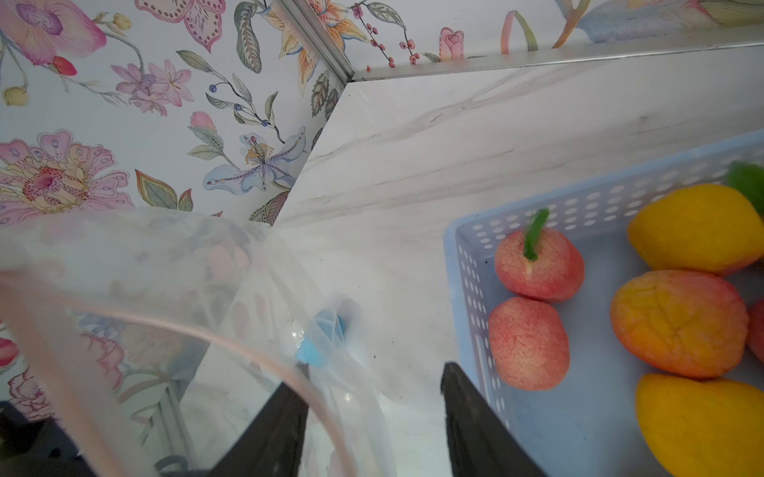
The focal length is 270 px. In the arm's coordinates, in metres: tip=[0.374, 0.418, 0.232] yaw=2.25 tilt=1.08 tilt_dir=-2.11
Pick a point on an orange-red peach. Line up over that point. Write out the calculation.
Orange-red peach: at (526, 332)
Spot straight below the gripper: (494, 387)
Gap right in the picture: about 0.042 m
Gap up in the picture: about 0.034 m
Picture right, in the arm's axes = (cos(yaw), sin(yaw)) = (cos(2.25), sin(2.25)) = (-0.628, 0.778)
Picture up, in the arm's axes = (-sin(yaw), cos(yaw)) = (-0.778, -0.628)
Move = gap right * picture right + gap up * picture up = 0.042 * (-0.628, 0.778) + 0.034 * (-0.778, -0.628) = (-0.053, 0.011) m
Goal = tip + move = (0.374, 0.418) + (-0.053, 0.011) = (0.321, 0.429) m
Length of the move = sqrt((-0.053)^2 + 0.011^2) = 0.054 m
Lined up before moving (within 0.02 m)? 0.054 >= 0.02, so no
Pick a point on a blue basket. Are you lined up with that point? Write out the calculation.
Blue basket: at (574, 426)
Spot straight below the gripper: (494, 387)
Gap right in the picture: about 0.055 m
Gap up in the picture: about -0.025 m
Picture right, in the arm's axes = (cos(yaw), sin(yaw)) = (cos(2.25), sin(2.25)) = (-0.628, 0.778)
Picture up, in the arm's axes = (-sin(yaw), cos(yaw)) = (-0.778, -0.628)
Move = gap right * picture right + gap up * picture up = 0.055 * (-0.628, 0.778) + (-0.025) * (-0.778, -0.628) = (-0.015, 0.058) m
Goal = tip + move = (0.374, 0.418) + (-0.015, 0.058) = (0.359, 0.476) m
Length of the move = sqrt((-0.015)^2 + 0.058^2) = 0.060 m
Lined up (within 0.02 m)? 0.060 >= 0.02, so no
